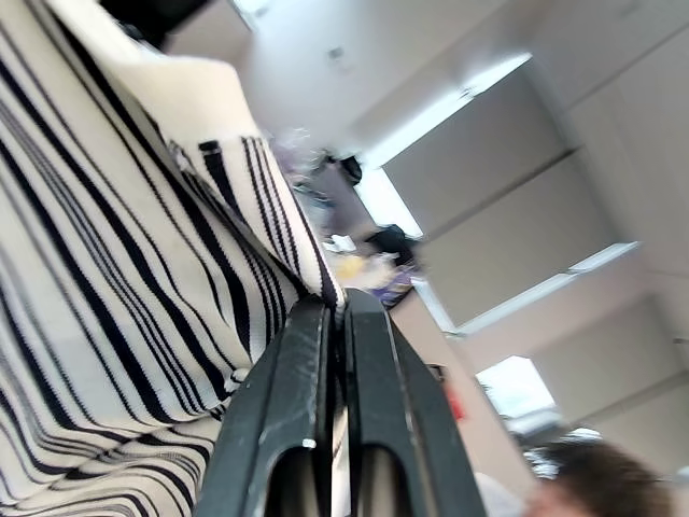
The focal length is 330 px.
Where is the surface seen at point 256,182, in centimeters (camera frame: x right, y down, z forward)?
(-1.9, -2.1, 7.3)

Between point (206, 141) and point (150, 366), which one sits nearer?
point (206, 141)

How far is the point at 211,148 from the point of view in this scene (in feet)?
0.223

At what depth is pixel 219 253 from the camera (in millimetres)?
88

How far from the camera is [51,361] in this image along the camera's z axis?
0.314 feet

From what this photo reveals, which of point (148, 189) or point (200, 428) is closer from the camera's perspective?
point (148, 189)

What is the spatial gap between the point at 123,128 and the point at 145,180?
1.2 centimetres

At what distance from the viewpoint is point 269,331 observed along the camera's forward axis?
9.6 centimetres

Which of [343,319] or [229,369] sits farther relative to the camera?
[229,369]

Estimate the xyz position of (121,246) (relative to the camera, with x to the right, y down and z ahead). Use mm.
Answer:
(-60, -9, 89)

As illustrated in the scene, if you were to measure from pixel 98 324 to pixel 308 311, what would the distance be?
0.067 metres

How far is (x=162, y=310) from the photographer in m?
0.097

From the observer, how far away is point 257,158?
0.237 ft

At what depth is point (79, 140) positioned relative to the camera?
0.255 feet

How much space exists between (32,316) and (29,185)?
1.42 inches

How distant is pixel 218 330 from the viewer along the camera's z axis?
99 mm

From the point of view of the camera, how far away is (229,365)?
0.343 ft

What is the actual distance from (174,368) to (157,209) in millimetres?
51

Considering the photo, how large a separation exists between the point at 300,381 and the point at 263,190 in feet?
0.140

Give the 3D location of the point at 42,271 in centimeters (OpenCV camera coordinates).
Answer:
(-8.2, -0.2, 8.9)

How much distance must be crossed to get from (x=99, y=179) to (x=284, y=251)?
1.98 inches
